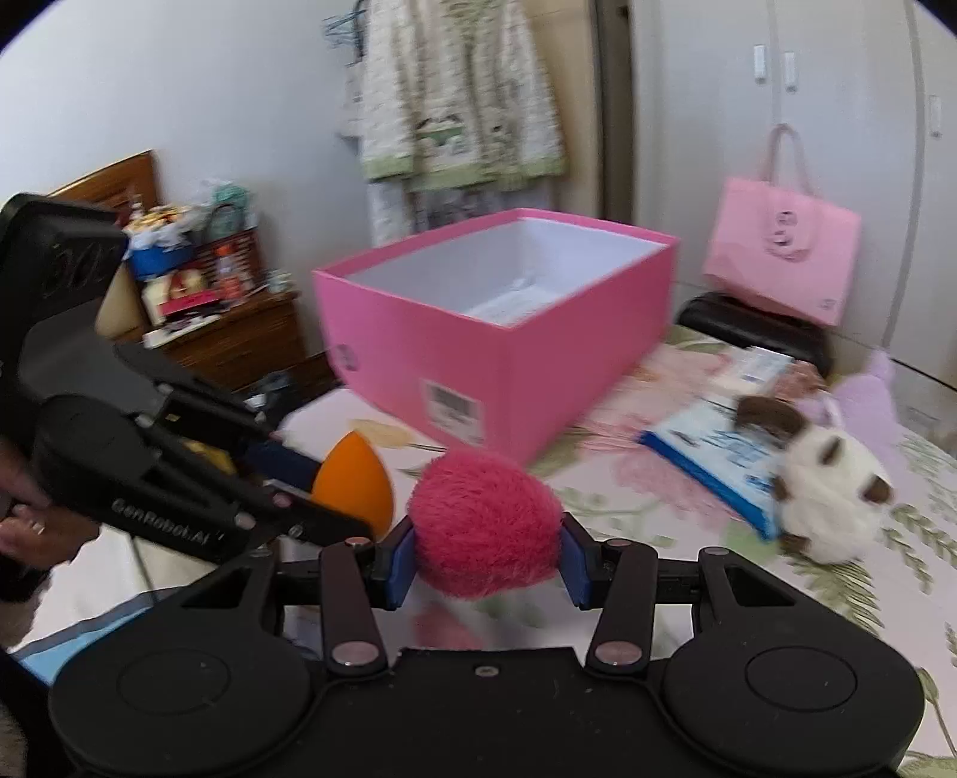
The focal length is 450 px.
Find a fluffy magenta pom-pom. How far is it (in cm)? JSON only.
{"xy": [486, 522], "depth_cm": 12.9}
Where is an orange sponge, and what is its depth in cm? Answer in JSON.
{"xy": [353, 485], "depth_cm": 19.2}
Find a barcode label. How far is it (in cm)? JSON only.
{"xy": [453, 412], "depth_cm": 28.7}
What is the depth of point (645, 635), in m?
0.06
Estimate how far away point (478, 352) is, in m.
0.24
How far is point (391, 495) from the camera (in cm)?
20.6
